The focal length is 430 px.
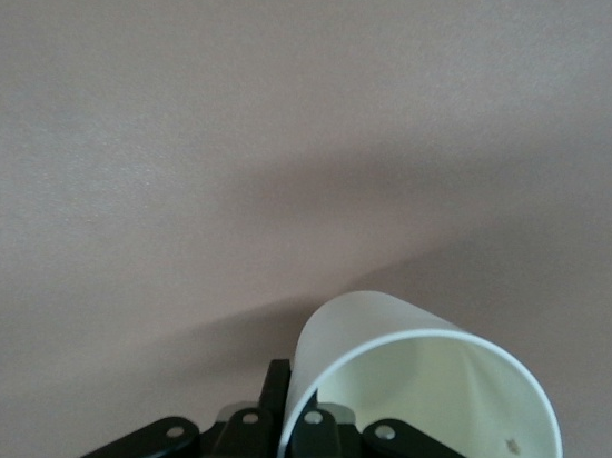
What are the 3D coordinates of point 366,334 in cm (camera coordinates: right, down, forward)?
(1.7, 3.0, 12.1)

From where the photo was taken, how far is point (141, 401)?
0.219m

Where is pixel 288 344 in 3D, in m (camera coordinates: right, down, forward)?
(-0.009, 0.060, 0.223)

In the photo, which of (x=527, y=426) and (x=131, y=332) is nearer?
(x=527, y=426)

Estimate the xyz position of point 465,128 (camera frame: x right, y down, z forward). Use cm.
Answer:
(8.2, -5.2, 21.9)

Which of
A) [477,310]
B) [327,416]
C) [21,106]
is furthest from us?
[477,310]

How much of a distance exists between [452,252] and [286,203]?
91mm

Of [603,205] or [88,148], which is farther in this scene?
[603,205]

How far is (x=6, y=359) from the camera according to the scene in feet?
0.691

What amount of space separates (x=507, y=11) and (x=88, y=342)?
267mm

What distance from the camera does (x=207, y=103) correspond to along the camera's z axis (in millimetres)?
206

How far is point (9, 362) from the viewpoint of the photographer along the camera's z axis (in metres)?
0.211

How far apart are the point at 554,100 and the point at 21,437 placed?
322 millimetres

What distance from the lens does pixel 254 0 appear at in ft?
0.666

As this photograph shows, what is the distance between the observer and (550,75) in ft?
0.724

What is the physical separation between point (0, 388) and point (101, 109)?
5.69 inches

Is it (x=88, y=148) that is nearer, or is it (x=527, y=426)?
(x=527, y=426)

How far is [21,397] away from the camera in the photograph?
21.3 centimetres

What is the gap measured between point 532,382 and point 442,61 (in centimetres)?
15.8

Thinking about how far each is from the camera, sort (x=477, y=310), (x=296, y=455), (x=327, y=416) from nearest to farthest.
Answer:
1. (x=296, y=455)
2. (x=327, y=416)
3. (x=477, y=310)

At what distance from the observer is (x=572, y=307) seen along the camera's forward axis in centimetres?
23.6

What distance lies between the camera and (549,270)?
0.233 m

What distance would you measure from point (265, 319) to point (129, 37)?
5.83 inches
